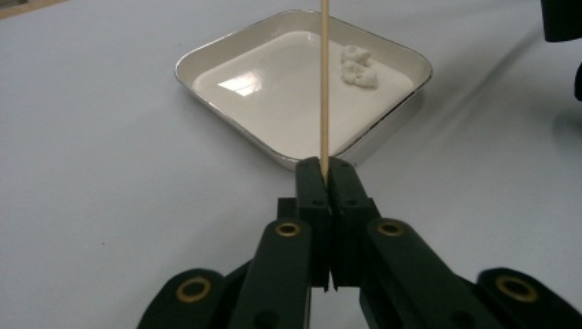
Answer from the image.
the white square tray near x=206, y=58 depth value	23.9 cm.
viewer distance to the spot at x=390, y=99	22.0 cm.
closer to viewer the spot at x=58, y=40 vs the spot at x=385, y=266	The spot at x=385, y=266.
point-to-point distance the spot at x=385, y=266–the white square tray near x=206, y=58	22.6 cm.
